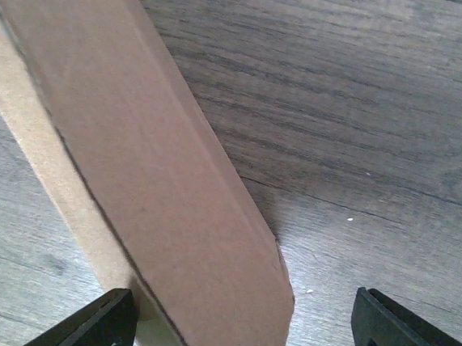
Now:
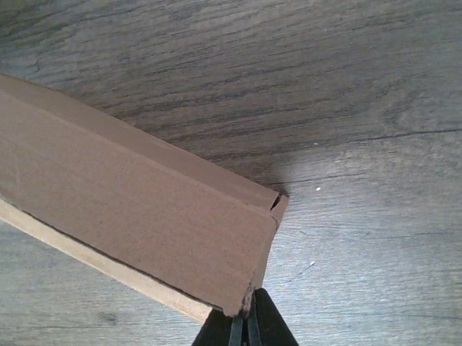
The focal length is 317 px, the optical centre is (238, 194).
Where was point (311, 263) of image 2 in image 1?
[309, 291]
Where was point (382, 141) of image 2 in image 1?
[431, 200]
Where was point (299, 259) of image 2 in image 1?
[298, 283]
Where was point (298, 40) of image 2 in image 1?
[398, 64]
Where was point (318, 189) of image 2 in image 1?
[349, 220]
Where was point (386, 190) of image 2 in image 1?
[413, 248]
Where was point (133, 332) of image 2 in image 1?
[78, 291]
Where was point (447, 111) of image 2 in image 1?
out of view
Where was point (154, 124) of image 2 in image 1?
[209, 78]
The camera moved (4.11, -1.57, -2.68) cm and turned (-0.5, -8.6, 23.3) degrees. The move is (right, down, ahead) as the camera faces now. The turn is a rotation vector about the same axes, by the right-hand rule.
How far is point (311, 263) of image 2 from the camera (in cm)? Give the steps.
In image 1: (309, 291)
Lens distortion: small
Corrected for the turn = (309, 291) rotated by (0.5, 8.6, -23.3) degrees = (394, 246)
Disparity in x = 394 - 311 = 83 px
Pixels from centre = 394 - 238 = 156 px
Depth = (focal length × move right - pixels from centre × move ahead) / disparity = (317 × 4.11 - 156 × (-2.68)) / 83 = (1302.87 - (-418.08)) / 83 = 1720.95 / 83 = 20.7 cm
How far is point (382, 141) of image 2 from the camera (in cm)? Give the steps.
In image 1: (431, 200)
Lens distortion: small
Corrected for the turn = (431, 200) rotated by (0.5, 8.6, -23.3) degrees = (486, 102)
Disparity in x = 486 - 382 = 104 px
Pixels from centre = 486 - 238 = 248 px
Depth = (focal length × move right - pixels from centre × move ahead) / disparity = (317 × 4.11 - 248 × (-2.68)) / 104 = (1302.87 - (-664.64)) / 104 = 1967.51 / 104 = 18.9 cm
